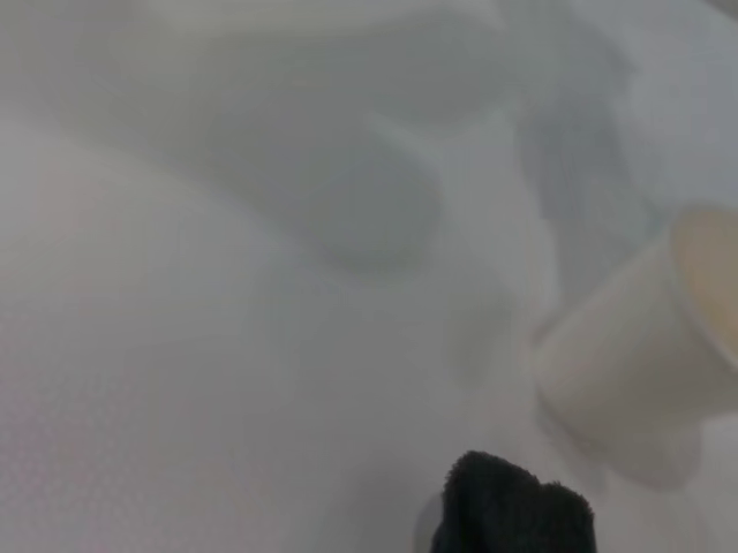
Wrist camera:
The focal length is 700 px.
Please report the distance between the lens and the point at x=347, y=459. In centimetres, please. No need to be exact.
The point at x=347, y=459 sits about 21 centimetres away.

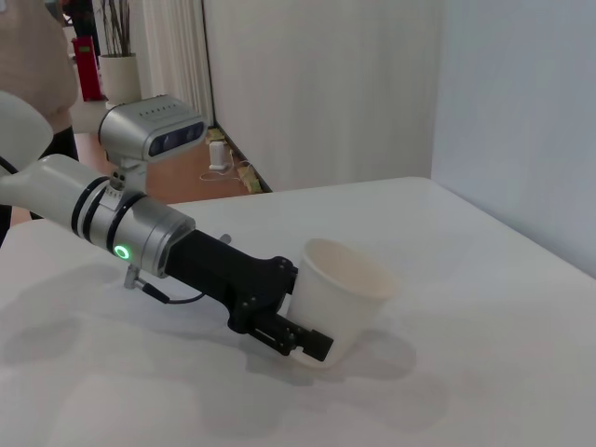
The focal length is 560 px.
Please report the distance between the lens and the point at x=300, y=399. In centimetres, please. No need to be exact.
The point at x=300, y=399 sits about 39 centimetres away.

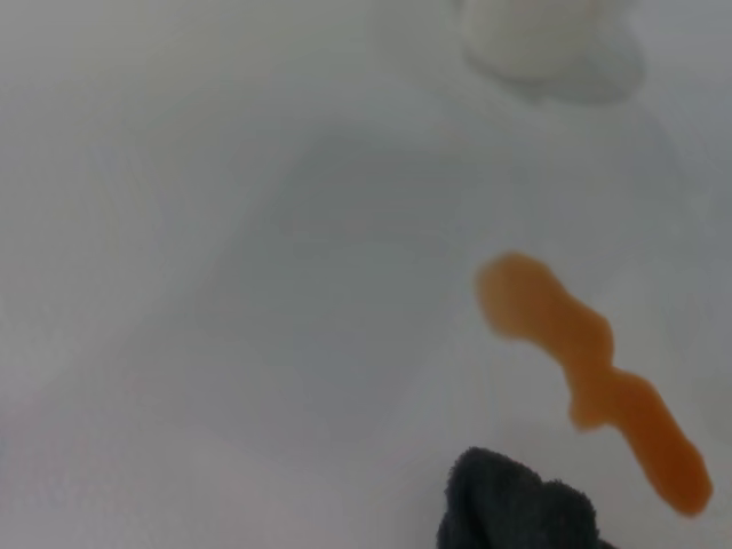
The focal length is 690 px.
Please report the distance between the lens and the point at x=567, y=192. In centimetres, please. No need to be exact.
The point at x=567, y=192 sits about 27 centimetres away.

